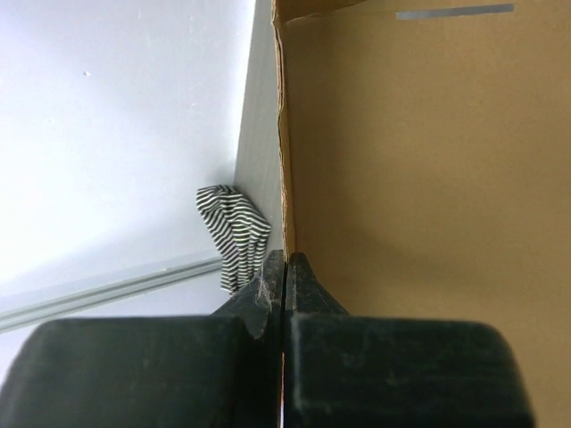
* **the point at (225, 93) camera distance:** 60.2 cm
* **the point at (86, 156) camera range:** 56.2 cm
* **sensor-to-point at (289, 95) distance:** 18.9 cm
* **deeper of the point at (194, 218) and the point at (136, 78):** the point at (194, 218)
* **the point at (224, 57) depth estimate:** 56.0 cm
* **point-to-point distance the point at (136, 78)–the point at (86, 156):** 15.3 cm
